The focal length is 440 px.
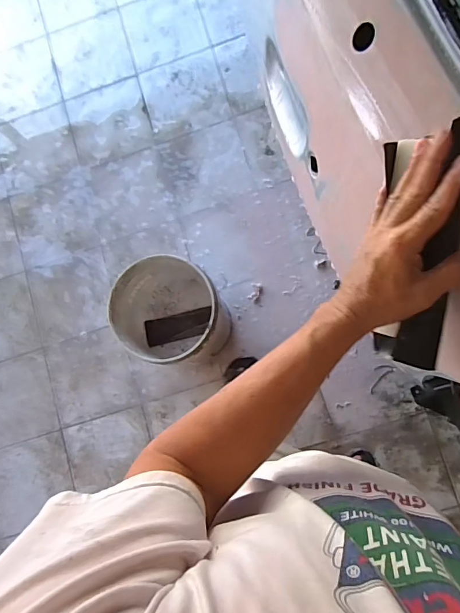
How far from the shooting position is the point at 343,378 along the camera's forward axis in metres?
1.386

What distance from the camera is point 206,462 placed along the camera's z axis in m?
0.391

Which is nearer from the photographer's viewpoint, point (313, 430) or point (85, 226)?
point (313, 430)

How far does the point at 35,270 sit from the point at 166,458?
1.492 meters

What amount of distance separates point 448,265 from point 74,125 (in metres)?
1.727

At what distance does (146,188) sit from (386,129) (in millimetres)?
1323

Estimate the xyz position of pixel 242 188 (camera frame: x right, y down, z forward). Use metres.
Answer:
(0.052, -0.399, 1.579)

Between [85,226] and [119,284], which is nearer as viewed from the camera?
[119,284]

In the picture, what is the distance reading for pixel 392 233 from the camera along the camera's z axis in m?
0.393

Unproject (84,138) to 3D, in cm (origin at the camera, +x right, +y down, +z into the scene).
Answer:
(-52.7, -60.8, 177.9)

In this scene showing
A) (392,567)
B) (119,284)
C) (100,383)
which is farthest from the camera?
(100,383)

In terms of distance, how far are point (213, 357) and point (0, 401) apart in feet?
2.602

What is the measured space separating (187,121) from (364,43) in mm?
1332

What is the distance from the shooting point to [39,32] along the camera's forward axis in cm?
192.0

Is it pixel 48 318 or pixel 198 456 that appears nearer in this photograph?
pixel 198 456

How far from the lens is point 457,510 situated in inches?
48.52

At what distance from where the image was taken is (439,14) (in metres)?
0.419

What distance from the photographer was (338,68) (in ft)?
1.643

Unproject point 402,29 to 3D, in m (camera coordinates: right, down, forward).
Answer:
(0.169, -0.266, 0.439)

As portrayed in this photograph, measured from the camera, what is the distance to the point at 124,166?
171.5cm

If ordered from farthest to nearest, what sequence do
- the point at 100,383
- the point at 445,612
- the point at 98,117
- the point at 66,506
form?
1. the point at 98,117
2. the point at 100,383
3. the point at 66,506
4. the point at 445,612

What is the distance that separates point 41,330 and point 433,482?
143.1 cm

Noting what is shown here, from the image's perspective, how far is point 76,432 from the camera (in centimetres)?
156.5
